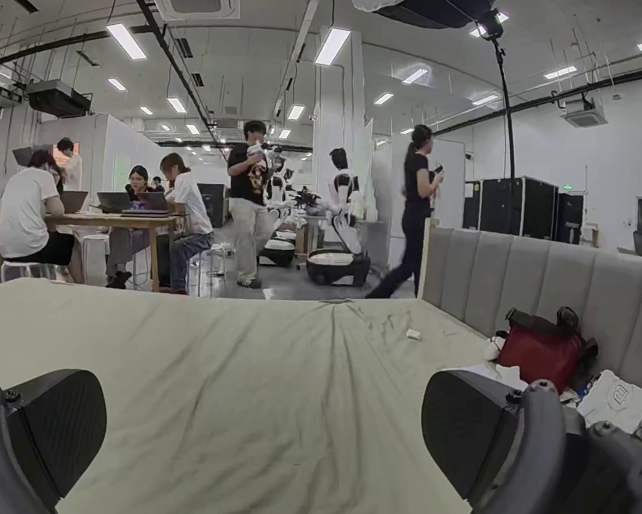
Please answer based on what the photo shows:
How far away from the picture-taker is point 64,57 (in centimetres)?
364.7

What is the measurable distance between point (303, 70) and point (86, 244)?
6.307m

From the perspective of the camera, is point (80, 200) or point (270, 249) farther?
point (270, 249)

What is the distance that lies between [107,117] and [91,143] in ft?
2.470

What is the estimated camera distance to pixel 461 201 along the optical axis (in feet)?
10.664

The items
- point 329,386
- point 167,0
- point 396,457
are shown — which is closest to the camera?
point 396,457

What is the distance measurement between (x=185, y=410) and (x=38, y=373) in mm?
369

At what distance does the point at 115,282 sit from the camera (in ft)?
6.671

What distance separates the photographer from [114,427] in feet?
1.137

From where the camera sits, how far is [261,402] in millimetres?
526

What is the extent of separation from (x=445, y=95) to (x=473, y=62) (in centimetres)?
140.0

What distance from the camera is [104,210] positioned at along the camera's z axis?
1794 mm

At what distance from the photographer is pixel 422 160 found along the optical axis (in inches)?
82.86

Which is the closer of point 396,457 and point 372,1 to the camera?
point 396,457

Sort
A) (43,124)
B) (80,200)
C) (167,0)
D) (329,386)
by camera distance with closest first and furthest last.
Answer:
(329,386) → (80,200) → (167,0) → (43,124)

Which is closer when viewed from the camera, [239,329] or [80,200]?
[239,329]

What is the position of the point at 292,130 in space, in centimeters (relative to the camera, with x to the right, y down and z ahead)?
(-70.8, -350.1, 737.0)

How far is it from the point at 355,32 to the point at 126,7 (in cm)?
477.5

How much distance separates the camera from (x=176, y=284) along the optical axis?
82.96 inches

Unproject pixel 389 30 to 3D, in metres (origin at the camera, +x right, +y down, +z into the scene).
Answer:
(1.755, -4.808, 4.839)

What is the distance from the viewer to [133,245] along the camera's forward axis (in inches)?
84.92

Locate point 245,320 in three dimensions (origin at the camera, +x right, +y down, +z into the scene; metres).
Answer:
(-0.252, 0.218, 0.929)

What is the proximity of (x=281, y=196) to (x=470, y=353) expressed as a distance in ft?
11.043
